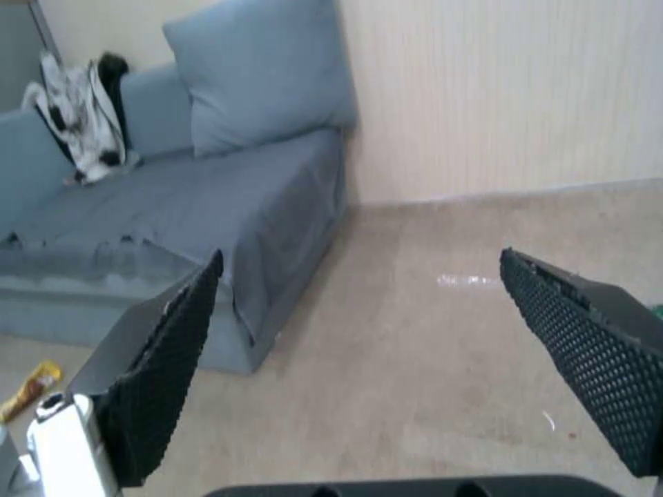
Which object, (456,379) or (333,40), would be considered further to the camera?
(333,40)

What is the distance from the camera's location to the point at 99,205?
3.830ft

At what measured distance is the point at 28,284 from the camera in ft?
3.48

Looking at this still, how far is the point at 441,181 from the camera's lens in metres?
1.34

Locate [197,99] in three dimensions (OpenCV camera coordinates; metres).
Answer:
(-0.523, -0.459, 1.326)

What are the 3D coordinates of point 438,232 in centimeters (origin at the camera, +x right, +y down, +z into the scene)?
(37.3, -5.6, 117.9)

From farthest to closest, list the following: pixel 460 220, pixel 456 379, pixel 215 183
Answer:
pixel 460 220 → pixel 215 183 → pixel 456 379

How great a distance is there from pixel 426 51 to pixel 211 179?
800 mm

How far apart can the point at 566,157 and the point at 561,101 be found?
0.496 ft

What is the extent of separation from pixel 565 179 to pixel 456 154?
1.245ft

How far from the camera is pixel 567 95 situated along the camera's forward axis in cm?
109.8

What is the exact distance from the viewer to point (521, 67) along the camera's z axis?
1.10 m

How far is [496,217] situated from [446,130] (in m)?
0.30

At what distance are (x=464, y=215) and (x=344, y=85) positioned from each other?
56.1 centimetres

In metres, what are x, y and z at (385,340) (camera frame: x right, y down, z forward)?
(0.135, 0.160, 0.845)

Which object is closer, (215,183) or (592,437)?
(592,437)

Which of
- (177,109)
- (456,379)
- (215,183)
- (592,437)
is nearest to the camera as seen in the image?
(592,437)

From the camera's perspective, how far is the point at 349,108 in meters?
1.27

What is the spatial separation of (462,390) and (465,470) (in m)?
0.14

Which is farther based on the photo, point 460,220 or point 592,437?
point 460,220

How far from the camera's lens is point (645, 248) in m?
0.89

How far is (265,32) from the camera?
1.16 meters

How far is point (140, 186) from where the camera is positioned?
1228 millimetres
